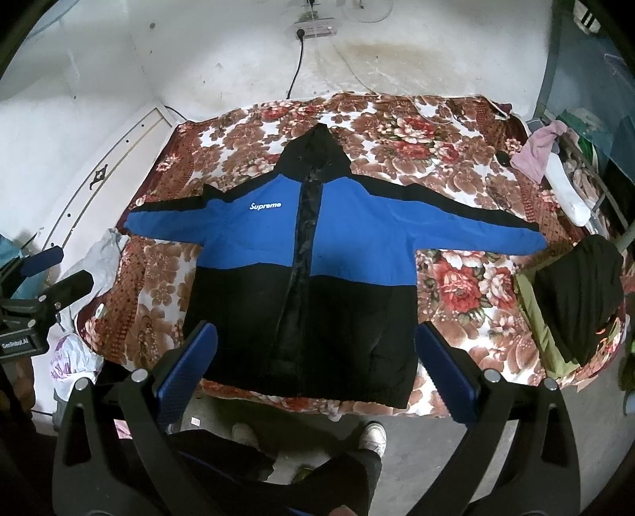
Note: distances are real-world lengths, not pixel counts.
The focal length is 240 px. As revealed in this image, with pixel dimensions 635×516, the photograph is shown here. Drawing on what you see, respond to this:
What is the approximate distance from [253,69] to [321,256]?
103.1cm

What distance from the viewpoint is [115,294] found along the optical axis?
589 mm

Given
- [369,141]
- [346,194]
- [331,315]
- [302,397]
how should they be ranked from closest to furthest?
[302,397], [331,315], [346,194], [369,141]

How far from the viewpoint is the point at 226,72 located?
0.92 m

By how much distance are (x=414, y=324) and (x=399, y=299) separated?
0.07 m

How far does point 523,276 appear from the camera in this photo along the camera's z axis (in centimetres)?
46.4

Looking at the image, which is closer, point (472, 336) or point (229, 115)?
point (472, 336)

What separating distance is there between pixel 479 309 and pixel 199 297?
0.68 metres

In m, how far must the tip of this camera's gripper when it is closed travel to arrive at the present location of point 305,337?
0.38

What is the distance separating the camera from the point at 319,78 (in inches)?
37.28

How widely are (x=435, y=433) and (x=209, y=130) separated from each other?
1.80 meters

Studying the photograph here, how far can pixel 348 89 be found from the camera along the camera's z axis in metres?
0.98

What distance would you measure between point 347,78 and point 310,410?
1.29 metres

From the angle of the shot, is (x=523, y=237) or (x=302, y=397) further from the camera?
(x=523, y=237)

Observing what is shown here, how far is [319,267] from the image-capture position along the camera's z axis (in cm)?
58.4

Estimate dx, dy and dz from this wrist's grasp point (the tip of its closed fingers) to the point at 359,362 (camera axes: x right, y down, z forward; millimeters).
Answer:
(80, 169, 305)

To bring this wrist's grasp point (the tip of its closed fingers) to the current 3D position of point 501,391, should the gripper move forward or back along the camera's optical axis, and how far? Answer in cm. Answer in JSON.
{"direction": "back", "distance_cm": 7.5}

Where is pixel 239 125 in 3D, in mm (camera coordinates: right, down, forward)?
(-387, -644, 1032)

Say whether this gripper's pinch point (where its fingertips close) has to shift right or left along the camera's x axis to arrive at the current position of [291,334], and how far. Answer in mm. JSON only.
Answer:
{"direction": "left", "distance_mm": 56}

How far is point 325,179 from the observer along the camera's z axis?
0.76m

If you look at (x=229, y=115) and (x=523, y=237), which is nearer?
(x=523, y=237)

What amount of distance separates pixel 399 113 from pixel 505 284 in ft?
2.78

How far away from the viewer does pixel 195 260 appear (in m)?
0.65

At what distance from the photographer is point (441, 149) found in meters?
0.82

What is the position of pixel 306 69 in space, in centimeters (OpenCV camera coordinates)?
(-5.5, -89.2, 91.2)

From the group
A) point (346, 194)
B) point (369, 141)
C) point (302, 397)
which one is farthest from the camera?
point (369, 141)

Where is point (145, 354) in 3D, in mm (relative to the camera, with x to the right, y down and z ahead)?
(-451, 258, 482)
